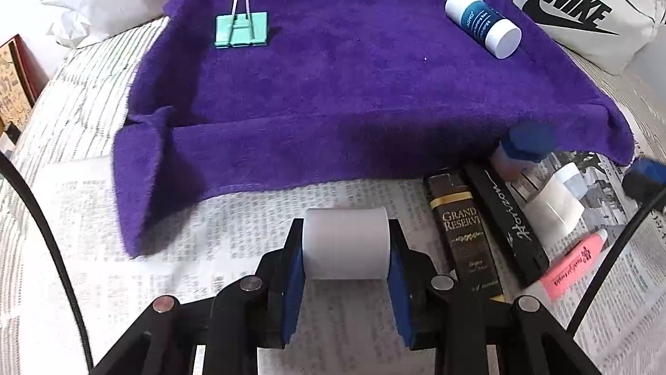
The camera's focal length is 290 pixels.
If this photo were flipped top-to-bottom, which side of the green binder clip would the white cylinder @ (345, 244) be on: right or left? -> Right.
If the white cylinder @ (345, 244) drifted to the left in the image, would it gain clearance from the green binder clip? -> No.
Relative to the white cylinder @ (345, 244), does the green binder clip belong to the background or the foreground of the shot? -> The background.
